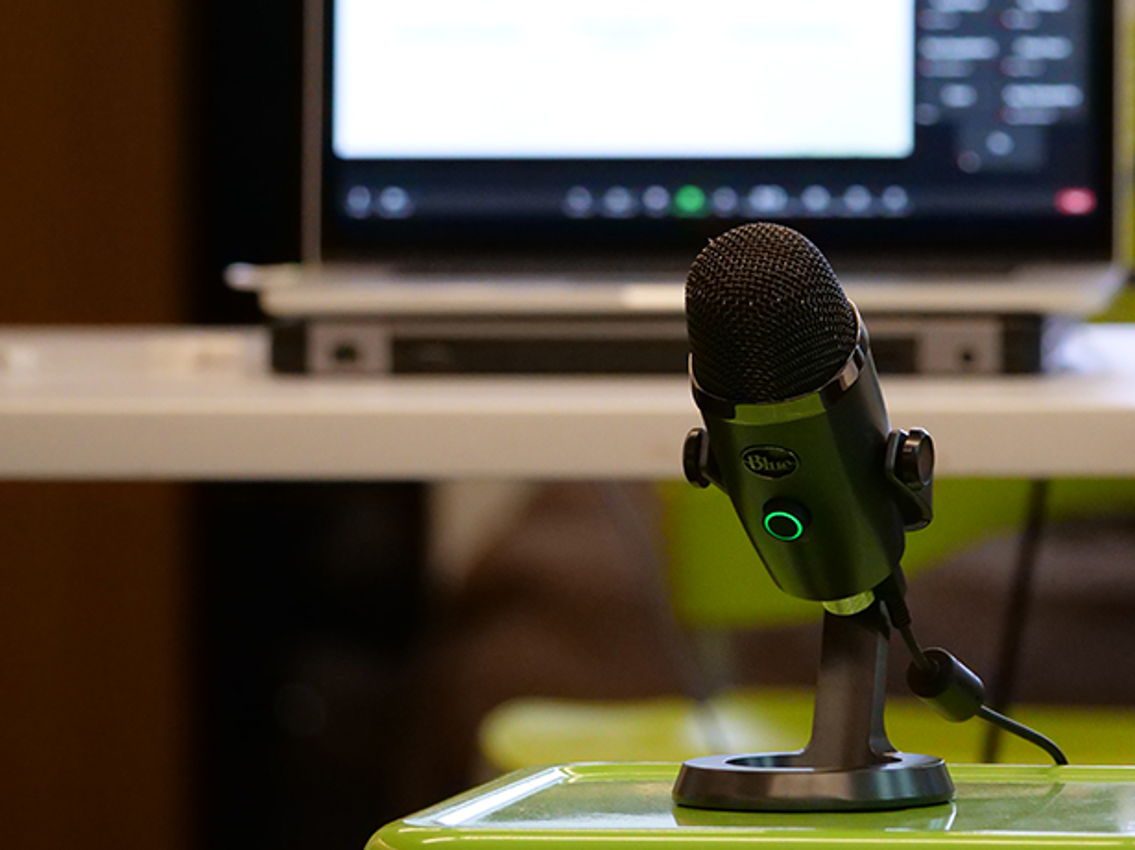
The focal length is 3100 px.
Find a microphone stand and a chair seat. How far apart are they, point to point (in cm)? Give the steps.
Microphone stand: at (831, 747), depth ≈ 99.6 cm
Chair seat: at (951, 742), depth ≈ 153.4 cm
Difference in the image plane ≈ 11.3 cm
Depth difference = 153.4 − 99.6 = 53.8 cm
Distance = √(difference in the image plane² + depth difference²) = √(11.3² + 53.8²) = 55.0 cm
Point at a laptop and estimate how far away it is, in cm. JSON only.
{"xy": [702, 32], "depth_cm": 147.7}
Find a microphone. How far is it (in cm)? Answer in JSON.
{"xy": [798, 419], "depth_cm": 96.2}
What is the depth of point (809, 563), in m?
0.989
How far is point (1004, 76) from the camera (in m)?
1.457
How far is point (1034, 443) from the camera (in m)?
1.234
